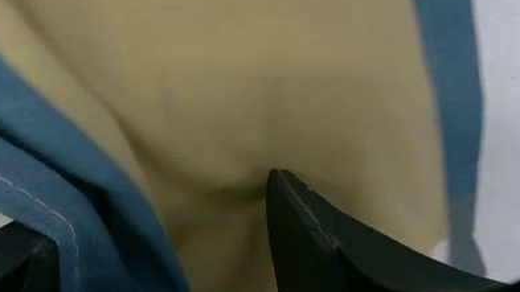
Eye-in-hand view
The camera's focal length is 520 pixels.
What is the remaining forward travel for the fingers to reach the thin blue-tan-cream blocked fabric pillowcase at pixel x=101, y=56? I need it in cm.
The thin blue-tan-cream blocked fabric pillowcase at pixel x=101, y=56: 3.8 cm.
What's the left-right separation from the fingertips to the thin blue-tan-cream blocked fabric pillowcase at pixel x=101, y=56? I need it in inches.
Roughly 1.0 in left for the thin blue-tan-cream blocked fabric pillowcase at pixel x=101, y=56.
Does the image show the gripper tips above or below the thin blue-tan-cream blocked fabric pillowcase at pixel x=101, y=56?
The gripper tips appear below the thin blue-tan-cream blocked fabric pillowcase at pixel x=101, y=56 in the image.
